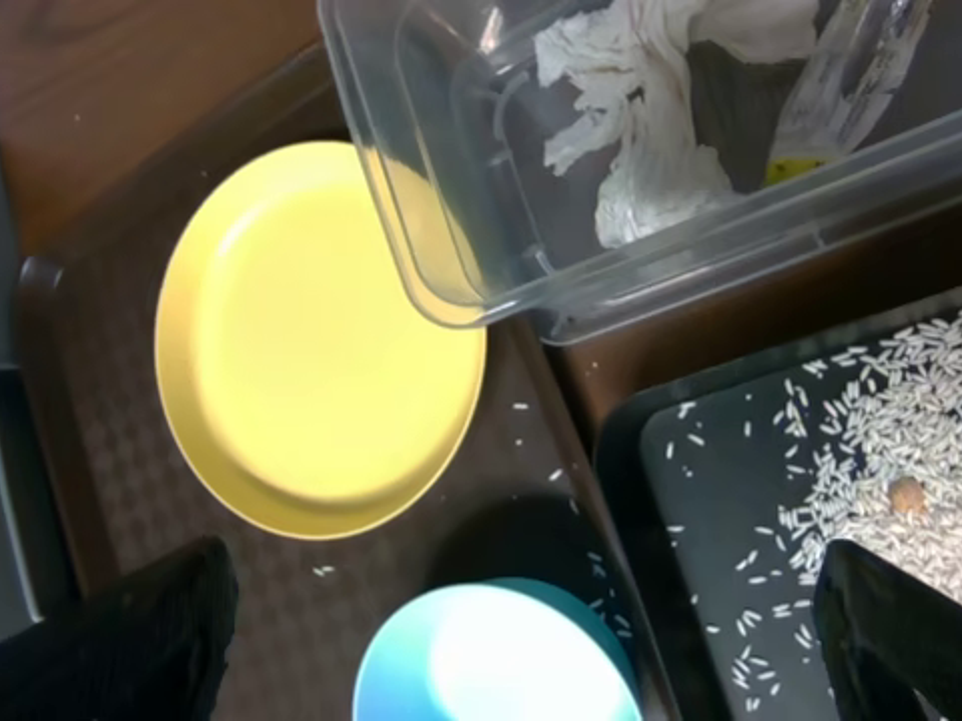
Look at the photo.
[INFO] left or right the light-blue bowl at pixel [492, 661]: Left
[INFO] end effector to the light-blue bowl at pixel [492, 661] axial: 13.4 cm
